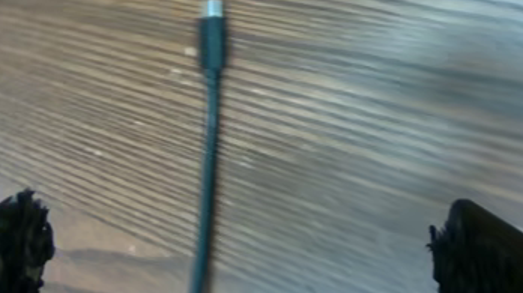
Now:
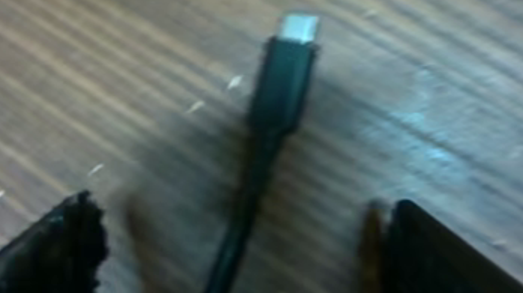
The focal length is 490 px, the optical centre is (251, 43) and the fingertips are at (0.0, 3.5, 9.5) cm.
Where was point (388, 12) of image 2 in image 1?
out of view
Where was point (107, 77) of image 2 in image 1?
[126, 73]
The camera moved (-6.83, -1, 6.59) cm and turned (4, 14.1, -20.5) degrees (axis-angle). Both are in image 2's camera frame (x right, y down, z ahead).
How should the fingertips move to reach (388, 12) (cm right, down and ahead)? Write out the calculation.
In image 1: out of view, so can't triangulate
Depth by eye ≈ 11.8 cm
Right of the camera = (x − centre x) × depth / focal length = (388 − 251) × 11.8 / 490 = 3.3 cm
Down from the camera = (y − centre y) × depth / focal length = (12 − 43) × 11.8 / 490 = -0.7 cm
From the fingertips = (right, down, depth) − fingertips = (3.3, -0.7, 11.8) − (0.0, 3.5, 9.5) = (3.3, -4.2, 2.3) cm
Between the fingers? no
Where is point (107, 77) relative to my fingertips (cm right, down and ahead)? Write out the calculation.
In image 1: (126, 73)
Lens distortion: small
Corrected for the turn = (126, 73) rotated by (-4, -14.1, 20.5) degrees = (-22, 38)
Disparity in x = -22 − 107 = -129 px
Pixels from centre = -22 − 251 = -273 px
Depth = (focal length × move right − pixels from centre × move ahead) / disparity = (490 × (-6.83) − (-273) × 6.59) / (-129) = (-3346.7 − (-1799.07)) / (-129) = -1547.63 / (-129) = 12.0 cm
Right of the camera = (x − centre x) × depth / focal length = (107 − 251) × 12.0 / 490 = -3.5 cm
Down from the camera = (y − centre y) × depth / focal length = (77 − 43) × 12.0 / 490 = 0.8 cm
From the fingertips = (right, down, depth) − fingertips = (-3.5, 0.8, 12.0) − (0.0, 3.5, 9.5) = (-3.5, -2.7, 2.5) cm
Between the fingers? no
